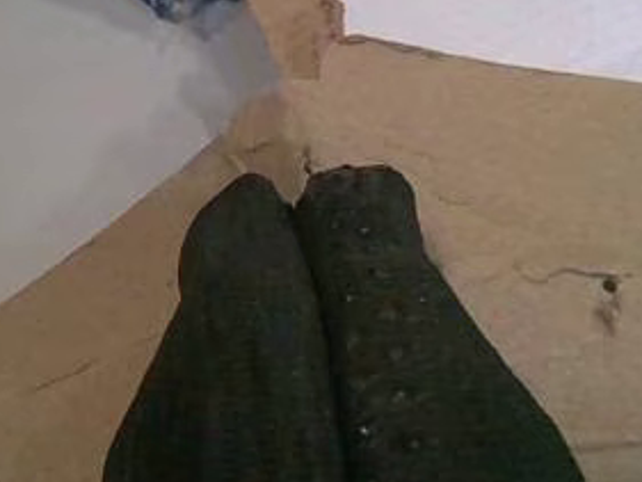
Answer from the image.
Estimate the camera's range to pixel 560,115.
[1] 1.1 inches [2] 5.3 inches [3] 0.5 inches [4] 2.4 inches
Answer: 2
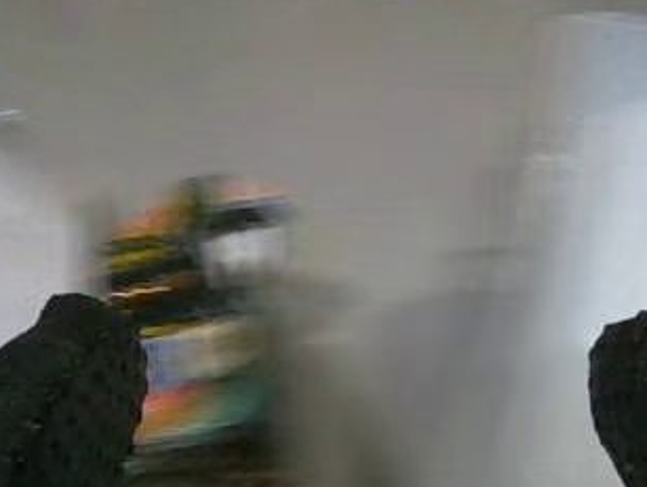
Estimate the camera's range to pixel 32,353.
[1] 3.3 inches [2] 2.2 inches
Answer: 1
